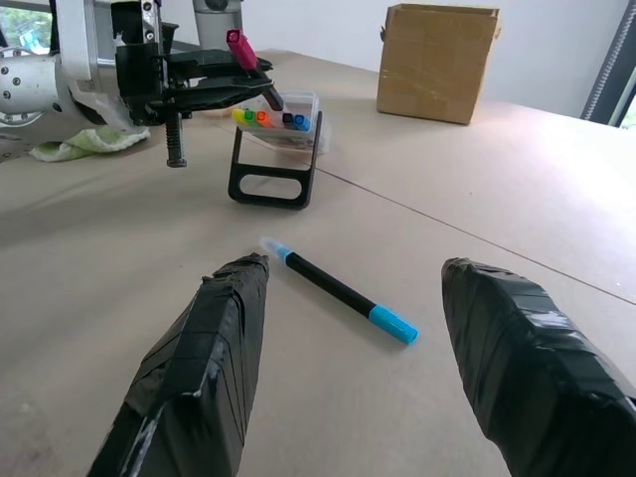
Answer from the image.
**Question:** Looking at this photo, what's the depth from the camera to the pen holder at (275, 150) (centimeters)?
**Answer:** The pen holder at (275, 150) sits about 44.4 centimeters away.

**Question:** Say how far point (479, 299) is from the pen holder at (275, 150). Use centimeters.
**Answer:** It comes to 38.9 centimeters.

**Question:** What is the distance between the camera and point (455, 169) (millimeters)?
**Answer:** The camera is 422 millimeters from point (455, 169).

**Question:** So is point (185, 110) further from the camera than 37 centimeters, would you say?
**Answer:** No.

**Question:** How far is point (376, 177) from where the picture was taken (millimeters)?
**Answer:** That's 404 millimeters.

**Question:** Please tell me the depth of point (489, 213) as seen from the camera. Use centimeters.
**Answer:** Around 35.2 centimeters.

